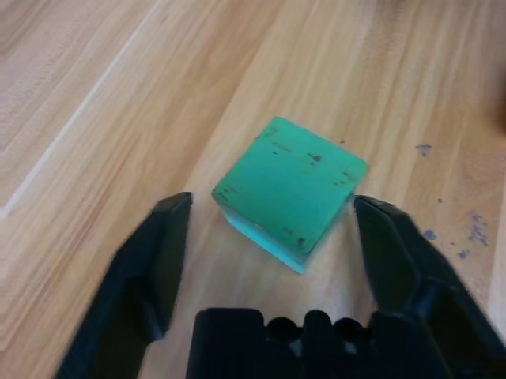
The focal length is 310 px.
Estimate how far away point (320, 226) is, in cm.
9.8
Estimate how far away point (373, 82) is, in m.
0.166
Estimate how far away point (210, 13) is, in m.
0.207
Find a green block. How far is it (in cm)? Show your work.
Pixel: (290, 192)
Edge pixels: (239, 158), (334, 218)
Size in pixels = sqrt((334 - 239)**2 + (218 - 158)**2) = 112 px
True size ~ 3.9 cm
Depth = focal length * true size / size in pixels = 310 * 3.9 / 112 = 10.8 cm
